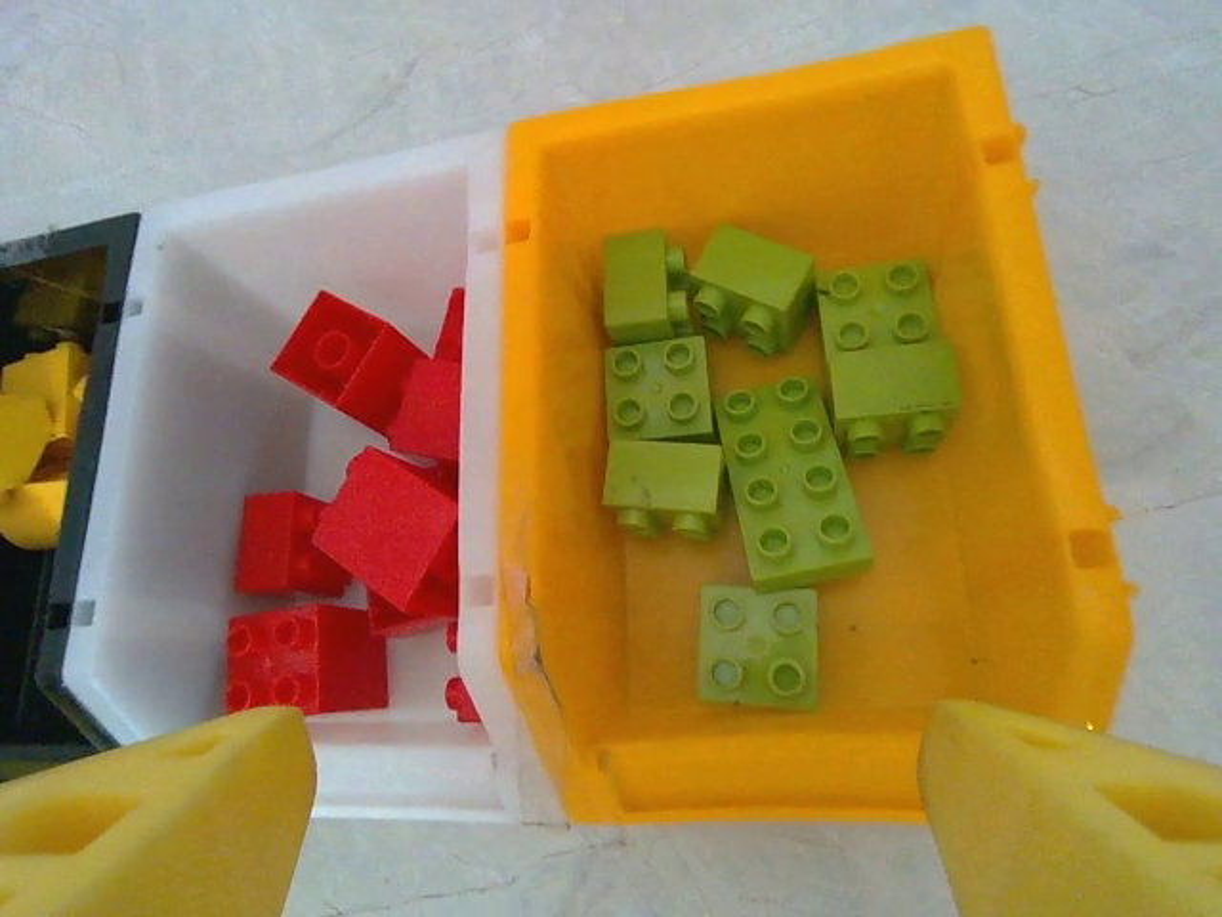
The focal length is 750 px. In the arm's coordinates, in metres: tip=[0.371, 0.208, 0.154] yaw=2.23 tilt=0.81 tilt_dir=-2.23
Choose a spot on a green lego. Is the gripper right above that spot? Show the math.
Green lego: at (757, 639)
Where the gripper would land: (711, 726)
Gap right in the image ≈ 0.011 m
Gap up in the image ≈ 0.022 m
Image right, in the arm's axes = (cos(yaw), sin(yaw)) = (cos(2.23), sin(2.23)) = (-0.612, 0.790)
Image up, in the arm's axes = (-sin(yaw), cos(yaw)) = (-0.790, -0.612)
Move = gap right × image right + gap up × image up = 0.011 × (-0.612, 0.790) + 0.022 × (-0.790, -0.612) = (-0.024, -0.005) m
Target = tip + move = (0.371, 0.208) + (-0.024, -0.005) = (0.347, 0.203) m
Distance to move = √((-0.024)² + (-0.005)²) = 0.025 m
Lined up (within 0.02 m)? 0.025 ≥ 0.02, so no
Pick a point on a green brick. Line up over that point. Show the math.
Green brick: at (804, 530)
Where the gripper would land: (711, 726)
Gap right in the image ≈ 0.025 m
Gap up in the image ≈ 0.049 m
Image right, in the arm's axes = (cos(yaw), sin(yaw)) = (cos(2.23), sin(2.23)) = (-0.612, 0.790)
Image up, in the arm's axes = (-sin(yaw), cos(yaw)) = (-0.790, -0.612)
Move = gap right × image right + gap up × image up = 0.025 × (-0.612, 0.790) + 0.049 × (-0.790, -0.612) = (-0.054, -0.010) m
Target = tip + move = (0.371, 0.208) + (-0.054, -0.010) = (0.317, 0.198) m
Distance to move = √((-0.054)² + (-0.010)²) = 0.055 m
Lined up to begin with (within 0.02 m)? 0.055 ≥ 0.02, so no
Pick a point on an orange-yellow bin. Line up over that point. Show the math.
Orange-yellow bin: at (881, 153)
Where the gripper would land: (711, 726)
Gap right in the image ≈ 0.053 m
Gap up in the image ≈ 0.140 m
Image right, in the arm's axes = (cos(yaw), sin(yaw)) = (cos(2.23), sin(2.23)) = (-0.612, 0.790)
Image up, in the arm's axes = (-sin(yaw), cos(yaw)) = (-0.790, -0.612)
Move = gap right × image right + gap up × image up = 0.053 × (-0.612, 0.790) + 0.140 × (-0.790, -0.612) = (-0.143, -0.044) m
Target = tip + move = (0.371, 0.208) + (-0.143, -0.044) = (0.228, 0.164) m
Distance to move = √((-0.143)² + (-0.044)²) = 0.150 m
Lined up to begin with (within 0.02 m)? 0.150 ≥ 0.02, so no
